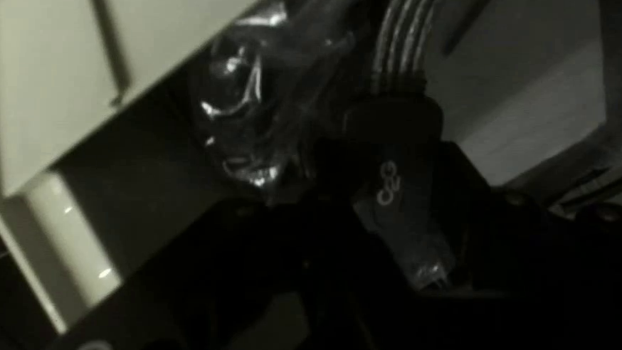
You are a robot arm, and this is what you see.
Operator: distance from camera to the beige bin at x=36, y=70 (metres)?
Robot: 0.119 metres
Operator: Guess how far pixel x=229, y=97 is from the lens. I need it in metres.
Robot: 0.151 metres
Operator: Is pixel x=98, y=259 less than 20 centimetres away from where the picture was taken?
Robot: yes
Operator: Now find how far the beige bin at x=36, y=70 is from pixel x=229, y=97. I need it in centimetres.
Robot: 5.2 centimetres
